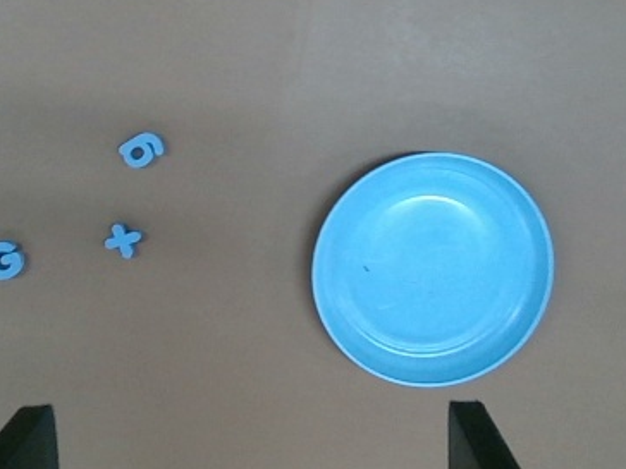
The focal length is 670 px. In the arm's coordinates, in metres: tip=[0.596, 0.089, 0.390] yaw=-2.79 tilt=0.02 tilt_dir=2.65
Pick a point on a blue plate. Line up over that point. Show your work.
Blue plate: at (432, 265)
Where the gripper would land: (273, 185)
Error right in the picture ~ 0.133 m
Error up in the picture ~ -0.070 m
Picture right, in the arm's axes = (cos(yaw), sin(yaw)) = (cos(-2.79), sin(-2.79)) = (-0.939, -0.344)
Picture up, in the arm's axes = (-sin(yaw), cos(yaw)) = (0.344, -0.939)
Move = error right * picture right + error up * picture up = 0.133 * (-0.939, -0.344) + (-0.070) * (0.344, -0.939) = (-0.149, 0.020) m
Target = tip + move = (0.596, 0.089) + (-0.149, 0.020) = (0.447, 0.109) m
Length of the move = sqrt((-0.149)**2 + 0.020**2) = 0.150 m
Lined up to begin with (within 0.02 m)? 0.150 >= 0.02, so no
